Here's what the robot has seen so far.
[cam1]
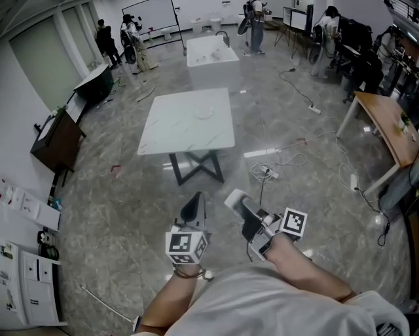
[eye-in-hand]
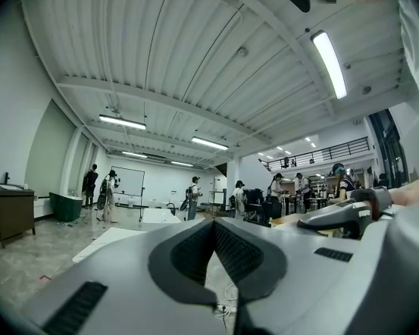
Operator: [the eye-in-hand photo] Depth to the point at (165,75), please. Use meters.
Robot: 1.53
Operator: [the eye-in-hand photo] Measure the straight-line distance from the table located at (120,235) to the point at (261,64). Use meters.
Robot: 2.71
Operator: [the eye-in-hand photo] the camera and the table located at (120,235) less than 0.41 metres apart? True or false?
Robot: false
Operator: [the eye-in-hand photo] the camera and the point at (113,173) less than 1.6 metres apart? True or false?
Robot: false
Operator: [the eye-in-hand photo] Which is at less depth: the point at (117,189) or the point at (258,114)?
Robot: point at (258,114)
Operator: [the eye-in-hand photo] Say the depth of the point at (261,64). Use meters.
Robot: 1.24
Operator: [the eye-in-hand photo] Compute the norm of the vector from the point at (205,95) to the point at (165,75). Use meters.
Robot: 0.81
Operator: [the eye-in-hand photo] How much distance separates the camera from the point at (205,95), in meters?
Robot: 1.97
